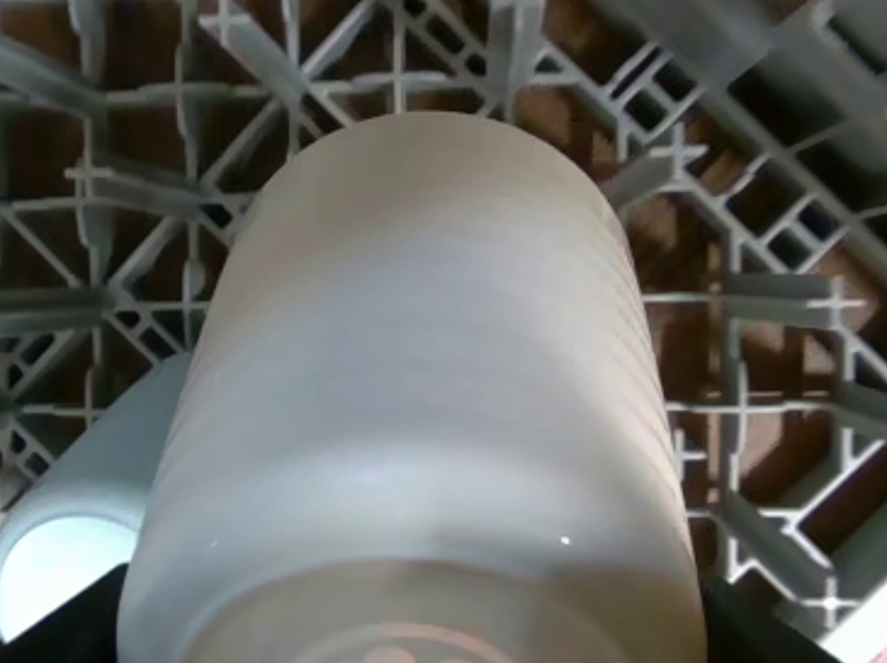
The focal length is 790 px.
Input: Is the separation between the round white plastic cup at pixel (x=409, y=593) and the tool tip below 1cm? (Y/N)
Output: N.
